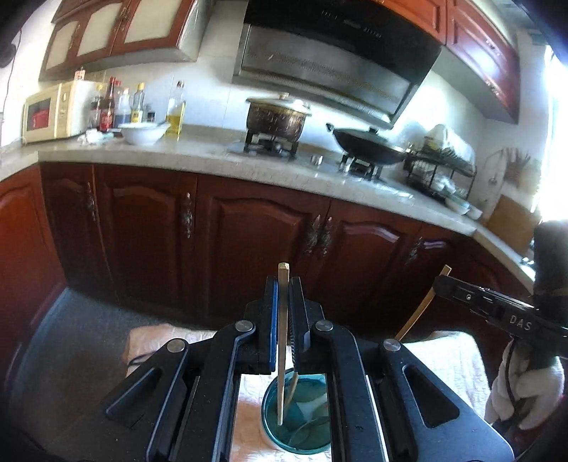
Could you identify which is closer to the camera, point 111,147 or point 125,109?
point 111,147

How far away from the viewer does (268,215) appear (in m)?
0.652

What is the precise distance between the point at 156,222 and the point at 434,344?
88.3 cm

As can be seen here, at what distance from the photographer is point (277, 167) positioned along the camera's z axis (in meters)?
0.574

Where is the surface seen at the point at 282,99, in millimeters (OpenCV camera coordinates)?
(4, -453, 650)

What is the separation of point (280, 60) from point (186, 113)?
545mm

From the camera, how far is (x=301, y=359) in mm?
65

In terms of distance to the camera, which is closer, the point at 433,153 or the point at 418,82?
the point at 418,82

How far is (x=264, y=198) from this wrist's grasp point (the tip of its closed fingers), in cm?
51.1

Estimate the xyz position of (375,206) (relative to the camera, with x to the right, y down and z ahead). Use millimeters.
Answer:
(300, -81, 643)

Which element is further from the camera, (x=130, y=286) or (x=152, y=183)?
(x=130, y=286)

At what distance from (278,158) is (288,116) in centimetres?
15.3

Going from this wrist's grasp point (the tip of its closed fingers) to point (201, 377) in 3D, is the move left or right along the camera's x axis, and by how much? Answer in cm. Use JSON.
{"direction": "left", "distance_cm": 2.3}

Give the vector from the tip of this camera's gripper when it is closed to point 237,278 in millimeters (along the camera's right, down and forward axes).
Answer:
(-156, 129, 629)

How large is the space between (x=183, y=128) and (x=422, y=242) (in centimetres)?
123.6

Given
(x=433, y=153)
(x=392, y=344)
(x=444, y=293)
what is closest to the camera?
(x=392, y=344)

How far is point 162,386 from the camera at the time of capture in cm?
4.6

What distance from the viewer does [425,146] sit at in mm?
1031

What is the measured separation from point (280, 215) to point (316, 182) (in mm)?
146

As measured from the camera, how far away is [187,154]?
52.5cm

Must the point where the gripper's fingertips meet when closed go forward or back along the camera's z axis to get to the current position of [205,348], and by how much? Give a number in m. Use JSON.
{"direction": "back", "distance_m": 0.063}

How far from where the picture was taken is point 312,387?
24.9 centimetres

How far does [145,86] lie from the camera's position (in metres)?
0.815

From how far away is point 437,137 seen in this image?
916 millimetres

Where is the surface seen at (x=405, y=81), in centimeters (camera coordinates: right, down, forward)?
(63.5, -76.8, 78.4)

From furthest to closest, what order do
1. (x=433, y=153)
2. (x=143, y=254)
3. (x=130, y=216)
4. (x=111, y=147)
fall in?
1. (x=433, y=153)
2. (x=143, y=254)
3. (x=130, y=216)
4. (x=111, y=147)

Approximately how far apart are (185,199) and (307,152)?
66.6 centimetres
